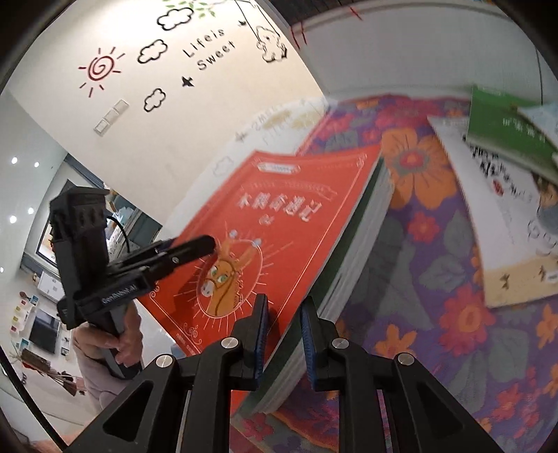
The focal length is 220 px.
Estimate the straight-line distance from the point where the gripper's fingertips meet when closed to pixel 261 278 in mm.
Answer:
29

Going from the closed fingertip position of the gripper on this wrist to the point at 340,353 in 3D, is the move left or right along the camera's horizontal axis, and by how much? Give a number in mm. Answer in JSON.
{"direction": "right", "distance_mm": 21}

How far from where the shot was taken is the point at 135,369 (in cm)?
17.6

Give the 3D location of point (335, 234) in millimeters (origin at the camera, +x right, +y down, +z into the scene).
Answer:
(34, -8, 134)

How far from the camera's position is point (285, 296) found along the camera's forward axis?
0.127 m

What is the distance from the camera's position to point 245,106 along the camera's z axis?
4.512 ft

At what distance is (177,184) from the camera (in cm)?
125.3

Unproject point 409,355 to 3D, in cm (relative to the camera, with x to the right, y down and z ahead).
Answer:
(4.9, 4.1, 6.3)

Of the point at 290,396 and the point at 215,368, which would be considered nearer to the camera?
the point at 215,368

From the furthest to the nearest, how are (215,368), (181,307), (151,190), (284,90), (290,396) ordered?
(284,90) > (151,190) > (181,307) > (290,396) > (215,368)

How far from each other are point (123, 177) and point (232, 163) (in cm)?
104.6

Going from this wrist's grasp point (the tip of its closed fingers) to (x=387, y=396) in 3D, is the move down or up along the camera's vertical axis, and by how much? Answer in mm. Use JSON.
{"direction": "down", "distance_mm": 19}

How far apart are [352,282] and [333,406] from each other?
0.092 metres

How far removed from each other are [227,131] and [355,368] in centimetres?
161.1

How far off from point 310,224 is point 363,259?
5.0 cm

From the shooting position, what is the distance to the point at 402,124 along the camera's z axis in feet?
0.673

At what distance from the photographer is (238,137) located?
0.541 m

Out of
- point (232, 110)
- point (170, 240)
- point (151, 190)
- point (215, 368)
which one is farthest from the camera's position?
point (232, 110)

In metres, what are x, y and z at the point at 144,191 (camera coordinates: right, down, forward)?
(-0.867, -0.350, 1.129)

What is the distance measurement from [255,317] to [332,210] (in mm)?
90

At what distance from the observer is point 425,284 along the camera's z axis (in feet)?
0.409

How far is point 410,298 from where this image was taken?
0.127 metres

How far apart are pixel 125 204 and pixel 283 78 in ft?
5.589

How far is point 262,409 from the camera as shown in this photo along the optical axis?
0.397ft

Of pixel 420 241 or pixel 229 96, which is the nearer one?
pixel 420 241

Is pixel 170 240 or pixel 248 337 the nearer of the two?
pixel 248 337

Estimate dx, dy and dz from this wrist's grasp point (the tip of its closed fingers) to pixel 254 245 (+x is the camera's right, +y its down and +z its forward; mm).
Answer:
(-23, -37, 41)
